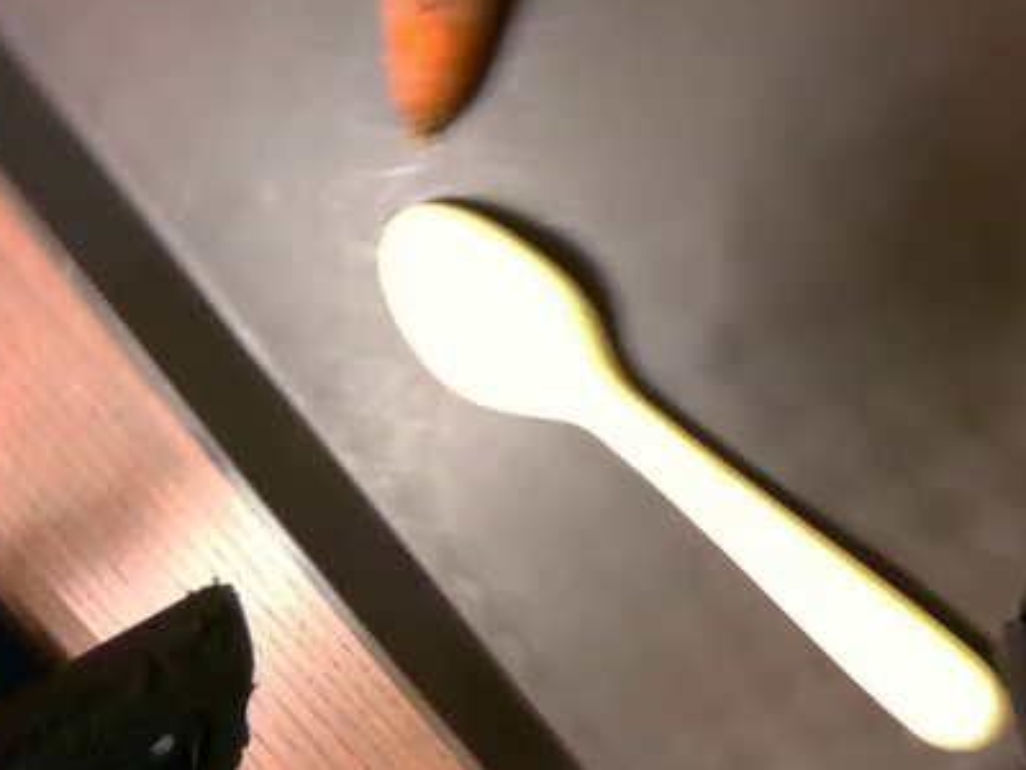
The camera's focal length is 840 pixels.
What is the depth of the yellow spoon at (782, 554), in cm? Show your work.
True size ≈ 16.5 cm
Edges: (387, 231), (996, 730)
Apparent size = √((996 - 387)² + (730 - 231)²) = 787 px
Distance from the camera = focal length × true size / apparent size = 840 × 16.5 / 787 = 17.6 cm
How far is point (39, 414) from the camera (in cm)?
21.1
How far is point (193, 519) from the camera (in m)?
0.21
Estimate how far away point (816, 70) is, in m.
0.15
